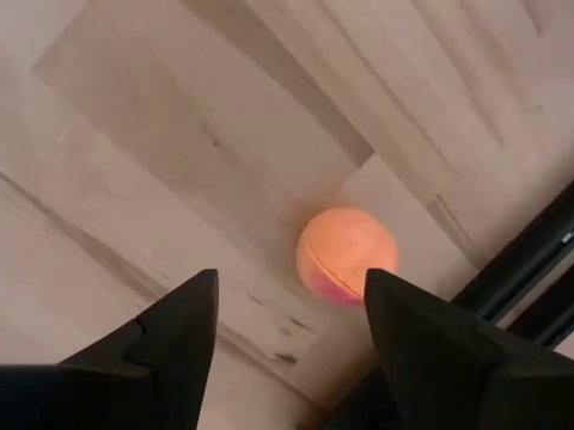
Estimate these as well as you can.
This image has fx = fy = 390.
The z-distance from the camera to the orange-pink ball seen at (348,256) is 18.6 centimetres.
The camera is separated from the black frame rail seen at (551,257) by 25.0 centimetres.
In camera coordinates, the spot at pixel (366,35) has a depth of 20.1 centimetres.
